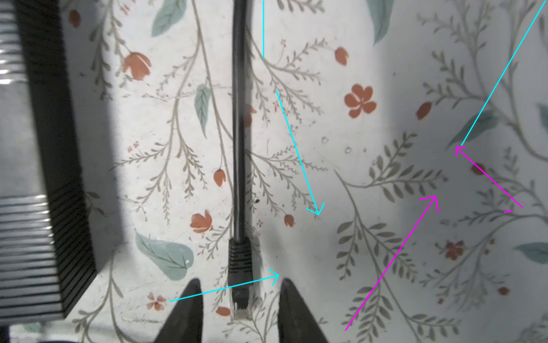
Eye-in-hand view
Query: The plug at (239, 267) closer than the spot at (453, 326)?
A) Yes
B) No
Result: A)
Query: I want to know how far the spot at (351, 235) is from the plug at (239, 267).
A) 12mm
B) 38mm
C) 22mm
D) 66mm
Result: D)
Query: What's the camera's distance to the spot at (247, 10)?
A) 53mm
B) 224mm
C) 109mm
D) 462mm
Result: C)
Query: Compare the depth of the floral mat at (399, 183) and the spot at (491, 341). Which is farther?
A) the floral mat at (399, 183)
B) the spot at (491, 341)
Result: B)
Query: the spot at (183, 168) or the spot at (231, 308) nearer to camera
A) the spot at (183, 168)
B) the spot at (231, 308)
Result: A)
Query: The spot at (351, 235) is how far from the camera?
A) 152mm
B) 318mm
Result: A)
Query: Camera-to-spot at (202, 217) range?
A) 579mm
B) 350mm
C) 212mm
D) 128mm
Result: D)
